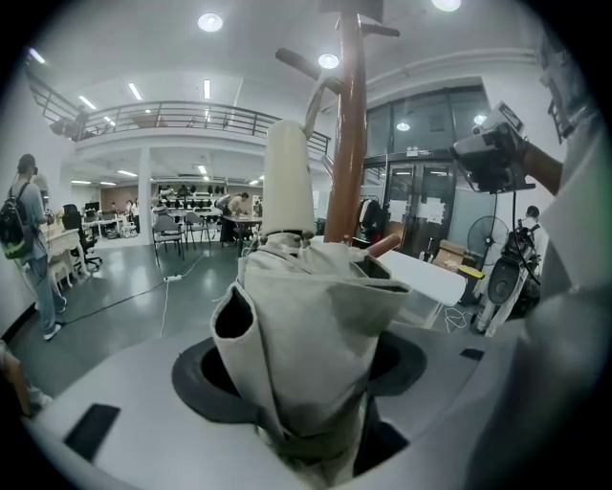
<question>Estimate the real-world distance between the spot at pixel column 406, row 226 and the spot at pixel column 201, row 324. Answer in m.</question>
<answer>4.081</answer>
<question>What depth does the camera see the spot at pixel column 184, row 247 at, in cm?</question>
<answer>275.2</answer>
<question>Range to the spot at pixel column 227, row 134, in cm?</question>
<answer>274.7</answer>
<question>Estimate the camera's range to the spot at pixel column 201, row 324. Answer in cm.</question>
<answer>102.3</answer>
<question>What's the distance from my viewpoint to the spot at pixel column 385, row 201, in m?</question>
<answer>3.380</answer>
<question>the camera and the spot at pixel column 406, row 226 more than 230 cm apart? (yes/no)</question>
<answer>Yes.</answer>
